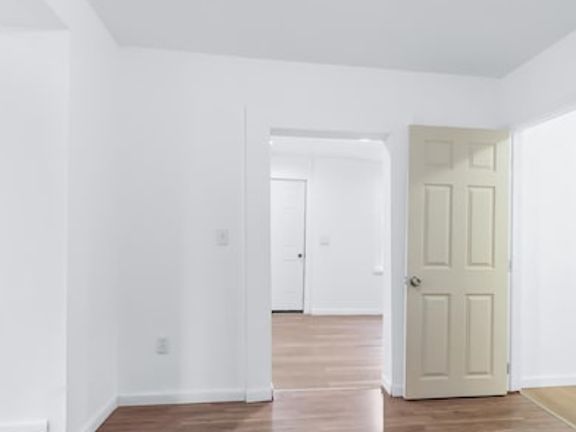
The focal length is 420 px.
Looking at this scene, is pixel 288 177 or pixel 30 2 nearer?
pixel 30 2

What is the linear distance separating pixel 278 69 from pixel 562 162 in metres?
2.54

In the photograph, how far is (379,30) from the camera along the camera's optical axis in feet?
9.35

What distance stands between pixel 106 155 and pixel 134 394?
1720 mm

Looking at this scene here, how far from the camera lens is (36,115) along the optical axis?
2.44 meters

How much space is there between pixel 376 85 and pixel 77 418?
3.07m

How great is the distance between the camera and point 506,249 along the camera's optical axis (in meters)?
3.25

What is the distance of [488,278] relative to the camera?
3215 millimetres

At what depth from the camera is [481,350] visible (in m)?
3.17

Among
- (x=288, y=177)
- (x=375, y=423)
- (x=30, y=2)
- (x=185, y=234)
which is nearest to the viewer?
(x=30, y=2)

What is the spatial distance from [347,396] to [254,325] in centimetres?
95

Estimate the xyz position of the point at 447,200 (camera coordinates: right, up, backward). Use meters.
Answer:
(1.27, 0.12, -3.26)

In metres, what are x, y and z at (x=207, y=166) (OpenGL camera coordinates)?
(-0.58, 0.36, -3.30)

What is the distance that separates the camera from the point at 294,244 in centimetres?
726

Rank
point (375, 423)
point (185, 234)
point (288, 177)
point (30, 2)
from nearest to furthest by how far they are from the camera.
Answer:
1. point (30, 2)
2. point (375, 423)
3. point (185, 234)
4. point (288, 177)

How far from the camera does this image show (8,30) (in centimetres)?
244

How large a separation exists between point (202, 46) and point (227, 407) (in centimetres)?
263

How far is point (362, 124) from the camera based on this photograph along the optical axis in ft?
11.2

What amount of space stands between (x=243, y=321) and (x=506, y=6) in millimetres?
2709

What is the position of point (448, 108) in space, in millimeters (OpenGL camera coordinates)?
(1352, 895, -3492)

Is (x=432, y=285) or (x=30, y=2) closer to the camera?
(x=30, y=2)

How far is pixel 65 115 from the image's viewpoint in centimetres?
244
